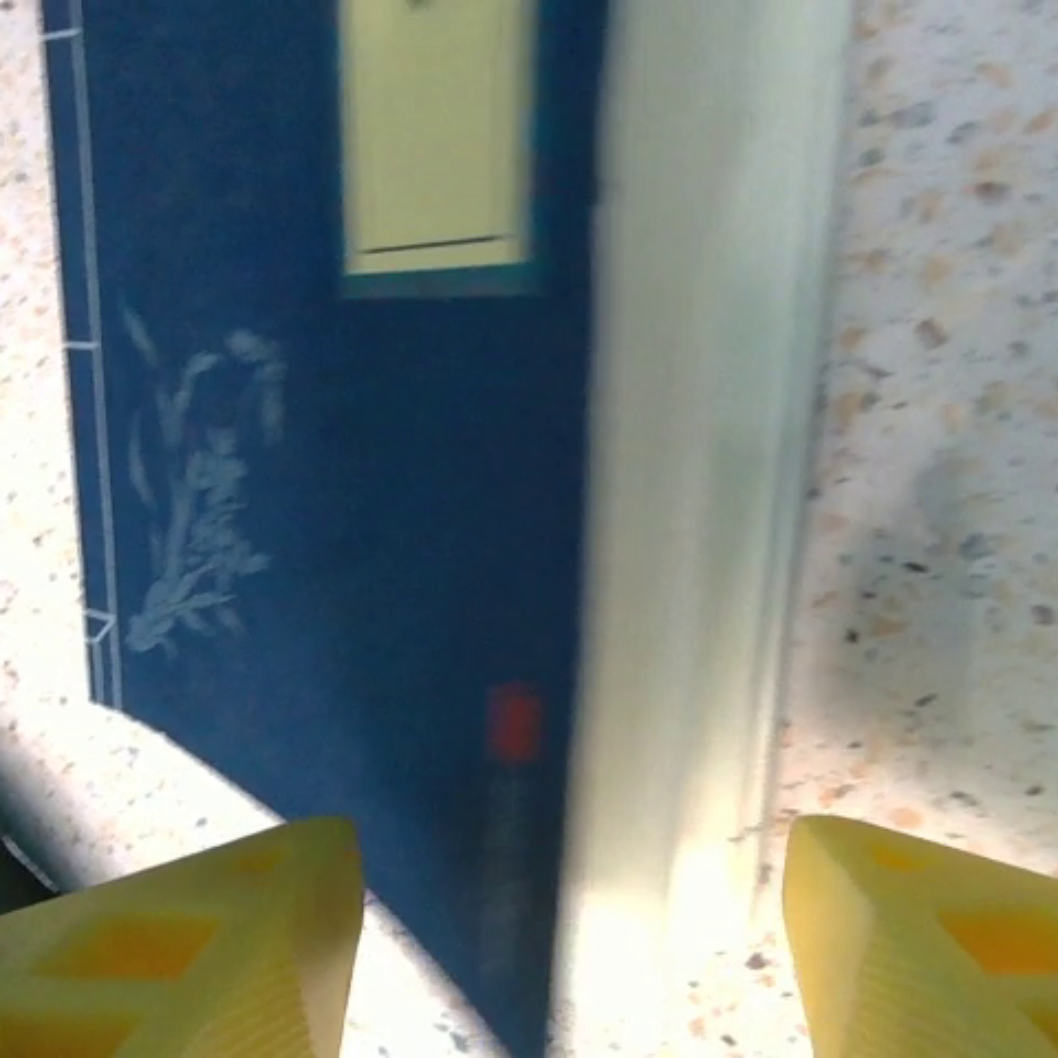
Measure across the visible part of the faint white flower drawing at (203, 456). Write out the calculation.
Physical span: about 4.9 cm
Opposite edges: (203, 351), (205, 633)
Span in pixels = sqrt((205 - 203)^2 + (633 - 351)^2) = 282 px
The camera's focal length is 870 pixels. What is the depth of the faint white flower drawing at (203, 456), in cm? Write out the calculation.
Depth = focal length * physical span / span in pixels = 870 * 4.9 / 282 = 15.1 cm
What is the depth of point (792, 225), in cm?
9.9
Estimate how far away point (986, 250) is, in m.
0.090
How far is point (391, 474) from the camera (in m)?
0.128
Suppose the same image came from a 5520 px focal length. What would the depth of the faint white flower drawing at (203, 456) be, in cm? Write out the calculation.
Depth = focal length * physical span / span in pixels = 5520 * 4.9 / 282 = 95.9 cm
